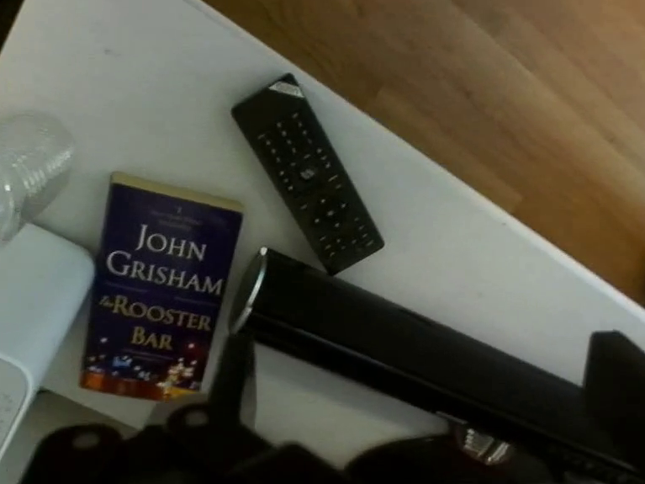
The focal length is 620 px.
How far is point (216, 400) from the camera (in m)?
0.126
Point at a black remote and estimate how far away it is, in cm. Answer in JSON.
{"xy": [279, 125], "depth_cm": 46.9}
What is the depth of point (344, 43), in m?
1.098
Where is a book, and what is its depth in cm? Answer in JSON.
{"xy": [171, 231], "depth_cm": 49.1}
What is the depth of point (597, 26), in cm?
110.7
